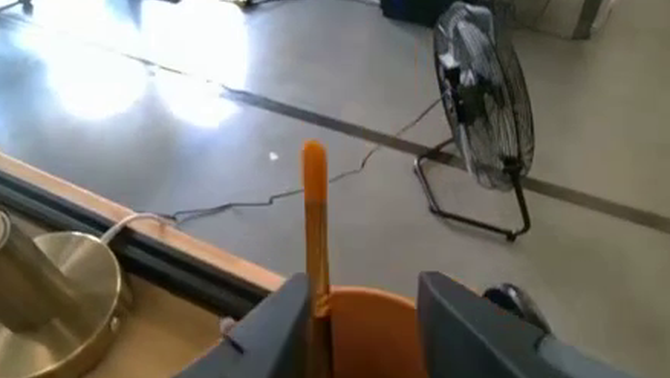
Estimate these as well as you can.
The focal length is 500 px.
**Please report how much more distance separates the camera from the surface at (228, 61) than from the orange cup seen at (361, 358). Report lengths in meters.**
2.11

**Guess how far the surface at (337, 270) is from the lens. Report lengths in meters.**
1.38

**How far away does the surface at (263, 11) sit from the point where this was shot (meters)?**
2.71

